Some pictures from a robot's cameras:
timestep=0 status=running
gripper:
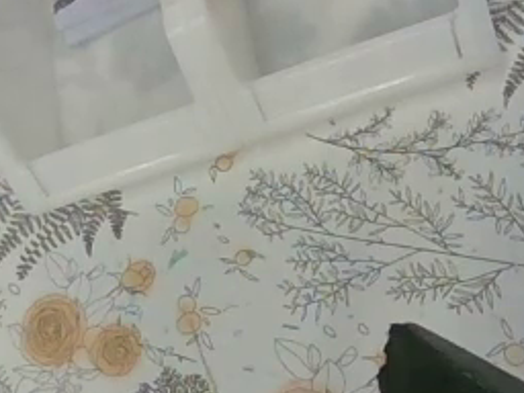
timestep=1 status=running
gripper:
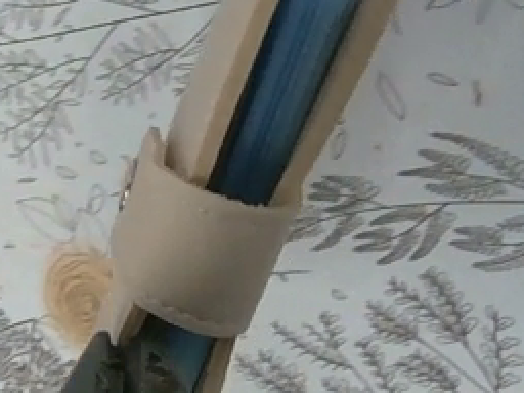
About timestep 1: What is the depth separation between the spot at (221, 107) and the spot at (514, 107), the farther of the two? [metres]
0.092 m

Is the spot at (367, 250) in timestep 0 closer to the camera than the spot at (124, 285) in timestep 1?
No

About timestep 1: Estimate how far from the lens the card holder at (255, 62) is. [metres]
0.129 m

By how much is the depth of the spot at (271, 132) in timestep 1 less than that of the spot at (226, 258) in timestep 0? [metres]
0.312 m

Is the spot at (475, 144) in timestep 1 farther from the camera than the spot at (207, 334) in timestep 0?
No

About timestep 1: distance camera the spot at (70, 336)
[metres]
0.310 m

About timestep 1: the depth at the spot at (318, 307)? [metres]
0.260 m

